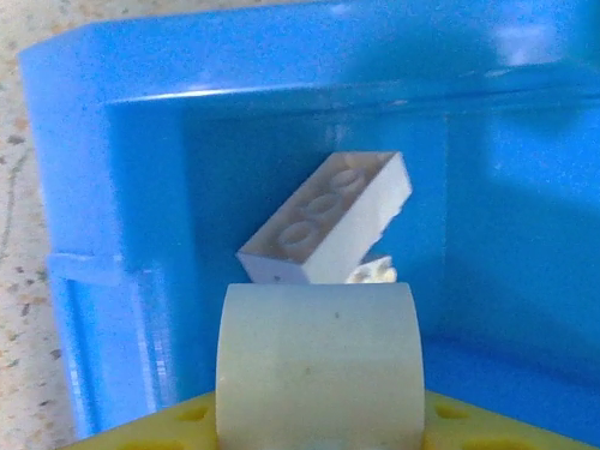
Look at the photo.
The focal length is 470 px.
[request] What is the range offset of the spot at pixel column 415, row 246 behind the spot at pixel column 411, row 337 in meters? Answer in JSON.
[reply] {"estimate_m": 0.170}
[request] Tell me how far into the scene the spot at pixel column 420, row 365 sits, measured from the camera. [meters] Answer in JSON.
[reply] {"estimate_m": 0.073}
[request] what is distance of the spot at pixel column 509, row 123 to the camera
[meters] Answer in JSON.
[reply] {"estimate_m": 0.233}
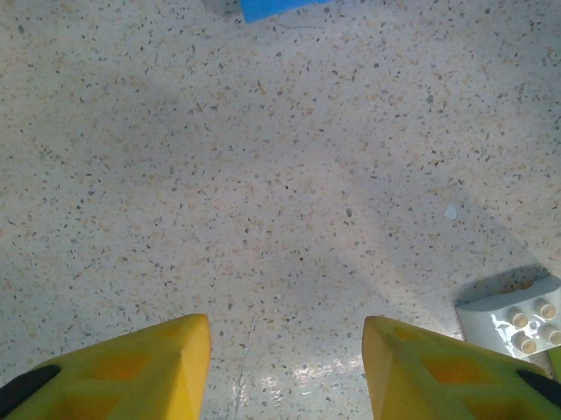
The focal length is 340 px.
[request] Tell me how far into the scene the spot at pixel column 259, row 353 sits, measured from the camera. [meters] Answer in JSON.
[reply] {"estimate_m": 0.217}
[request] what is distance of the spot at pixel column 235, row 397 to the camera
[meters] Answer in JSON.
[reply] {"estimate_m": 0.218}
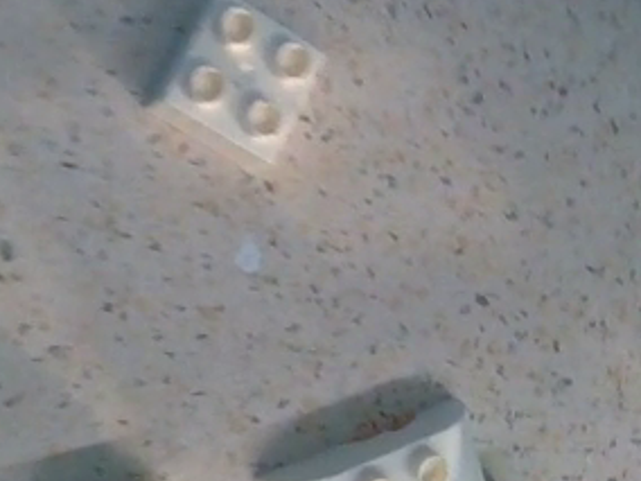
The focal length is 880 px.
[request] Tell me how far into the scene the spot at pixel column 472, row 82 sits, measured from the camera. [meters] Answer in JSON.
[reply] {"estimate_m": 0.263}
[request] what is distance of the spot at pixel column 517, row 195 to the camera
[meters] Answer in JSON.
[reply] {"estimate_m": 0.270}
